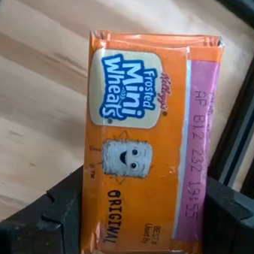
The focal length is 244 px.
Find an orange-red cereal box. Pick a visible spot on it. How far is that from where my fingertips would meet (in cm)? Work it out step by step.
Where the fingertips would meet: at (135, 170), depth ≈ 10.9 cm
Orange-red cereal box: at (146, 144), depth ≈ 7.1 cm
Forward = object depth - fingertip depth = 7.1 - 10.9 = -3.8 cm
Right of the fingertips ≈ -0.1 cm
Down from the fingertips ≈ -1.4 cm
Total distance = √(forward² + right² + down²) = √((-3.8)² + (-0.1)² + (-1.4)²) = 4.1 cm
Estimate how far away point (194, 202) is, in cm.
7.1
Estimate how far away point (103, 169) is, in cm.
7.0
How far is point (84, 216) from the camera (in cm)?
7.2
